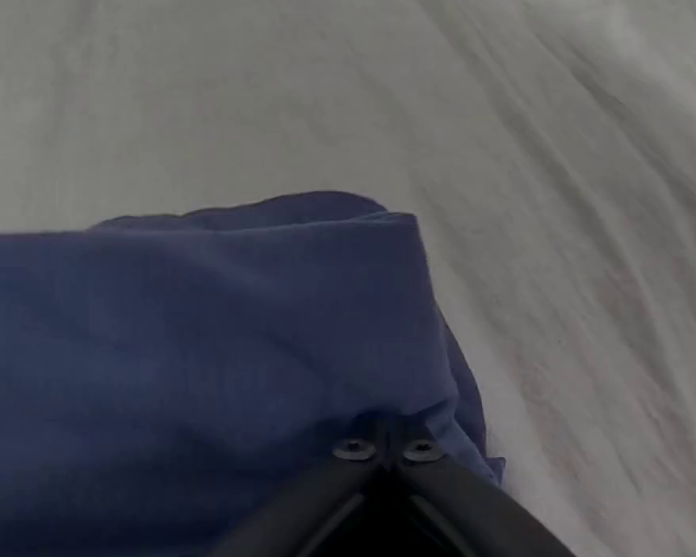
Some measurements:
The camera sees point (208, 64) at a depth of 8.2 inches.
Point (571, 513) and point (481, 361) sit about 2.4 inches from each other.
Point (407, 81) sits 8.5 inches from the camera.
